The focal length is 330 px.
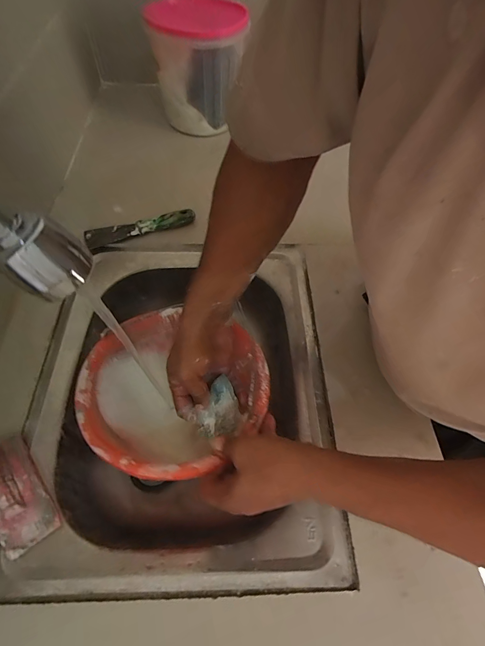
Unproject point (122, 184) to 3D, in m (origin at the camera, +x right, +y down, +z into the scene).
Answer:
(-0.249, -0.289, 0.695)

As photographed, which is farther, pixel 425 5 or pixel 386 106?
pixel 386 106

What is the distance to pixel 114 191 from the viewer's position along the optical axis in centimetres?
70.6

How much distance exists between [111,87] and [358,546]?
1109 mm

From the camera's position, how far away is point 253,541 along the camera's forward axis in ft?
1.262

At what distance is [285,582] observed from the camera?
1.173 ft

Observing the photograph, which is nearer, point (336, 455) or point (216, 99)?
point (336, 455)

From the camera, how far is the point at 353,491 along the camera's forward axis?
0.273 m

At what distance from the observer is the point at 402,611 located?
1.128 ft

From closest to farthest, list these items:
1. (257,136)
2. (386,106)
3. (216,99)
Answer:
(386,106), (257,136), (216,99)

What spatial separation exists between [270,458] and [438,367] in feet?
0.539

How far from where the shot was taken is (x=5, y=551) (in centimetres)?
35.1

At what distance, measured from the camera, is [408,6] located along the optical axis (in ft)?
0.506

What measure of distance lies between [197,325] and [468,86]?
1.046 feet

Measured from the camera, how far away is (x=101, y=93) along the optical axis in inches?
34.90

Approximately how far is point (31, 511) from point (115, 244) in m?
0.414

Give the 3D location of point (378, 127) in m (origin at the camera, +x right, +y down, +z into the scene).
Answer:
(0.082, -0.118, 0.202)

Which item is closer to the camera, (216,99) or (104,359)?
(104,359)

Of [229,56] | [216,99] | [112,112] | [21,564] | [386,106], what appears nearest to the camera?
[386,106]

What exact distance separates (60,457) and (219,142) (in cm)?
72.3

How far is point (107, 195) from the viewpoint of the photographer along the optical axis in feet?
2.311

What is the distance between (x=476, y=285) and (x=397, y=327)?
0.248 feet

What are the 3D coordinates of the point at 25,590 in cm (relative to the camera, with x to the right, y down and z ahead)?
(-22.4, 27.6, 34.3)
